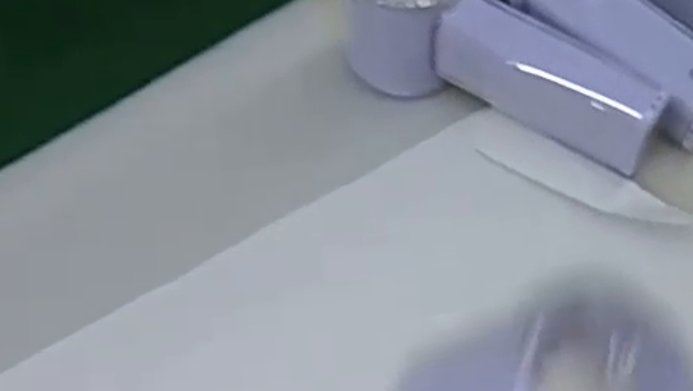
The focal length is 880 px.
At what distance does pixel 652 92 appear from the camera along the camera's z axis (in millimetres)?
346

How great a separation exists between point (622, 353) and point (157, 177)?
27.4 centimetres

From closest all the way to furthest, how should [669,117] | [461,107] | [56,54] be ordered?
[669,117]
[461,107]
[56,54]

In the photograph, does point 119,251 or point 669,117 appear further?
point 119,251

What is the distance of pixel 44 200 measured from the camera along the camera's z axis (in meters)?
0.417

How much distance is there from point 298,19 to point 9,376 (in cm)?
21.3

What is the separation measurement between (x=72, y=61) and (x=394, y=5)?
265 millimetres

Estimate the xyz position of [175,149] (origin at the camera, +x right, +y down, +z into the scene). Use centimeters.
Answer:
(-7.7, -2.1, 42.3)

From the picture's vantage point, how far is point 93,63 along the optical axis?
0.575 m

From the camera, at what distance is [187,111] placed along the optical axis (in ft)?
1.402

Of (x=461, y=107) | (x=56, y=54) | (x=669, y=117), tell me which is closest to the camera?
(x=669, y=117)

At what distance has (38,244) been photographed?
0.412m

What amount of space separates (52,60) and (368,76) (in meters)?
0.241

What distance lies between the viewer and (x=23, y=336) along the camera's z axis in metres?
0.404

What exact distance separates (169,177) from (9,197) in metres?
0.068

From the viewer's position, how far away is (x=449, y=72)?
15.49 inches

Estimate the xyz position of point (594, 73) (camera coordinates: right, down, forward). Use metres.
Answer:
(0.104, -0.051, 0.360)

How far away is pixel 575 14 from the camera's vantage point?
39.1cm

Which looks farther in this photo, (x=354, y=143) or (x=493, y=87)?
(x=354, y=143)

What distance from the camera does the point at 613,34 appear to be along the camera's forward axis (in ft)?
1.263

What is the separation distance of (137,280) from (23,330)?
5.1 cm

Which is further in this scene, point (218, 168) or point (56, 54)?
point (56, 54)

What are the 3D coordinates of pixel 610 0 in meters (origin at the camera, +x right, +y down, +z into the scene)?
(0.120, -0.089, 0.393)
